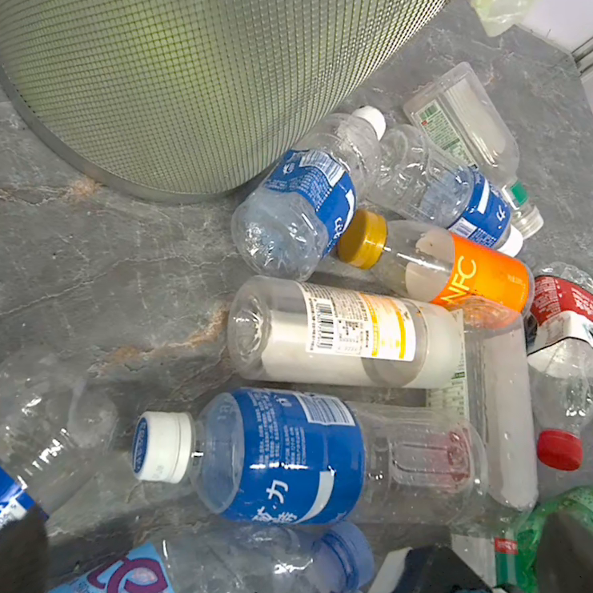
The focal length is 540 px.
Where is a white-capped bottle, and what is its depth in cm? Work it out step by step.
Position in the image: (302, 333)
Edge pixels: (337, 383), (352, 291)
Size in the image = sqrt((352 - 337)^2 + (383 - 291)^2) = 93 px
Physical size ≈ 5.5 cm
Distance from the camera = focal length * physical size / size in the image = 540 * 5.5 / 93 = 31.9 cm
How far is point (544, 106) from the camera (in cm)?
70.5
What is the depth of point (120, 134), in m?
0.30
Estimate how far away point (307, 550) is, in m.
0.29
